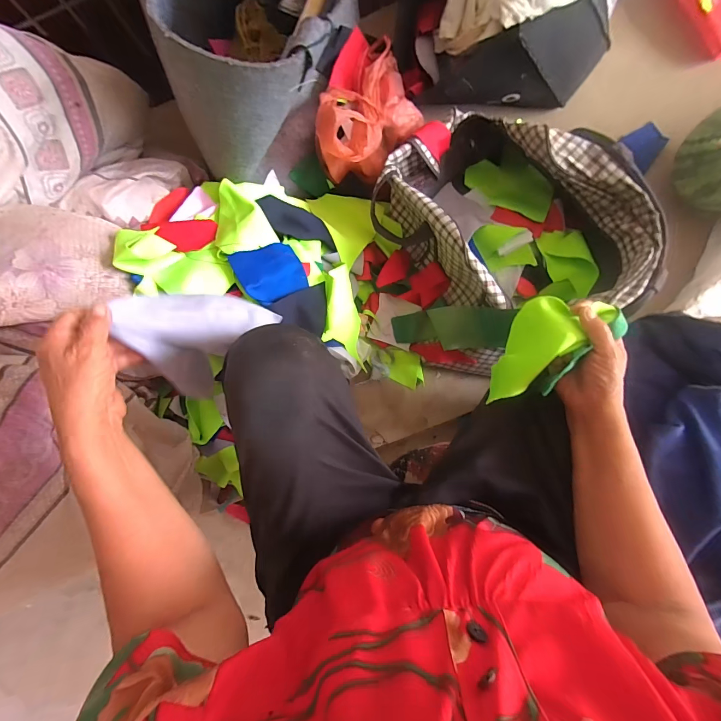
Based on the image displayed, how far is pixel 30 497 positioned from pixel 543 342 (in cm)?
63.0

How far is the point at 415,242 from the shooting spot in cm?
69.0

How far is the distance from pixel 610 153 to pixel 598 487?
1.659ft

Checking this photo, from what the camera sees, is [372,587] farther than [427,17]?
No

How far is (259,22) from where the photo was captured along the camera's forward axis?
59.9 centimetres

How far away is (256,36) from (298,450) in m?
0.693

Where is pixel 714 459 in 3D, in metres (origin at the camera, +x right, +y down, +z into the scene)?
(0.484, 0.135, 0.486)

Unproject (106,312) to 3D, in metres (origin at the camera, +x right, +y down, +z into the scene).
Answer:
(-0.242, -0.045, 0.338)

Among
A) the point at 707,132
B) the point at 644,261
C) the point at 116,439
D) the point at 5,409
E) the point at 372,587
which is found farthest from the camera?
the point at 707,132

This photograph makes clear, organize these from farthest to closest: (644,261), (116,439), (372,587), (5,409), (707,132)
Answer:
1. (707,132)
2. (644,261)
3. (5,409)
4. (116,439)
5. (372,587)

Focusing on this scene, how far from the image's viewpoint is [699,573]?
470 millimetres

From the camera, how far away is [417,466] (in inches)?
21.59

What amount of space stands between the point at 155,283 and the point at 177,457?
26.2 cm

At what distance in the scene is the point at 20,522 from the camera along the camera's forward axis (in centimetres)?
42.4

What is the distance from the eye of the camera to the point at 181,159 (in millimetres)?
638

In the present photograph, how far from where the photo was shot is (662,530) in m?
0.338

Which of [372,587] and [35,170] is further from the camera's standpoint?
[35,170]

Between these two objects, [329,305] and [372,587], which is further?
[329,305]

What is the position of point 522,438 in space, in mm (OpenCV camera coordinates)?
(196, 94, 429)

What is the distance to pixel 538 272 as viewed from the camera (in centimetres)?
66.7

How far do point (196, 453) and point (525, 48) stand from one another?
83.2 cm

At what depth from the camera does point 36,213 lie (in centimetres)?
50.4

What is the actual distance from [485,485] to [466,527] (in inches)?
3.39
